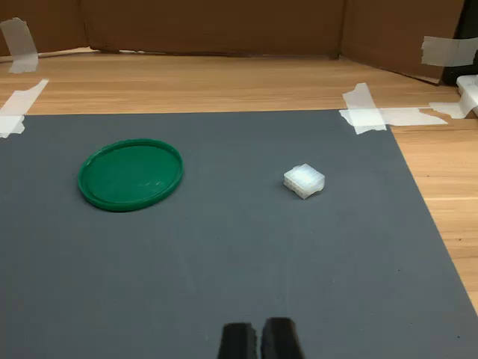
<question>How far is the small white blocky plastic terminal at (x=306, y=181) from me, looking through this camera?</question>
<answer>approximately 36.7 cm</answer>
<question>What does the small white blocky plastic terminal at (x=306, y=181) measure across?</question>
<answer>approximately 2.9 cm</answer>
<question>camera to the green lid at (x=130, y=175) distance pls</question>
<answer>approximately 38.8 cm</answer>
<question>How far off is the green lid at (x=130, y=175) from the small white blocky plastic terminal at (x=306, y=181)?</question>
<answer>approximately 14.9 cm</answer>
